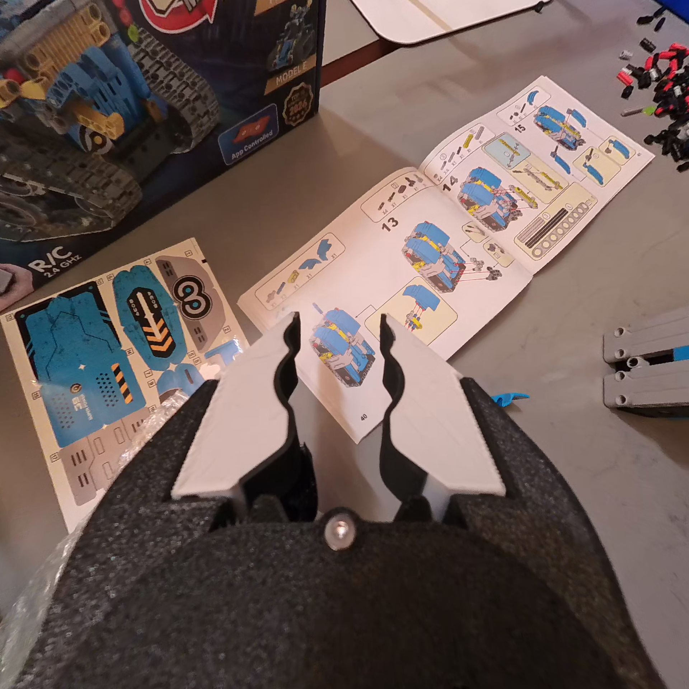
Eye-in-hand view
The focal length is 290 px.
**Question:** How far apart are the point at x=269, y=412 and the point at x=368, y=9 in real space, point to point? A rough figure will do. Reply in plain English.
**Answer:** It comes to 0.41 metres.

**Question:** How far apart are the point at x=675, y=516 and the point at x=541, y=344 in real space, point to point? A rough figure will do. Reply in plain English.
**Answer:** It comes to 0.13 metres.

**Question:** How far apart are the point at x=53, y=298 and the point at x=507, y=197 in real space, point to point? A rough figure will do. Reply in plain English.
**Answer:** It comes to 0.33 metres.

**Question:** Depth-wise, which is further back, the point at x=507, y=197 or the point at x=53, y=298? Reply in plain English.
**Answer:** The point at x=507, y=197 is deeper.

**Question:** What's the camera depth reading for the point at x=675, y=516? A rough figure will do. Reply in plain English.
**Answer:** Roughly 0.19 metres.

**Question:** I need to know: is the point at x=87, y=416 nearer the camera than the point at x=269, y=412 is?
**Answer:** No.

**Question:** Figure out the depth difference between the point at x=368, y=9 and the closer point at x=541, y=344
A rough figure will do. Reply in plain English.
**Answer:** Around 0.07 metres deeper.

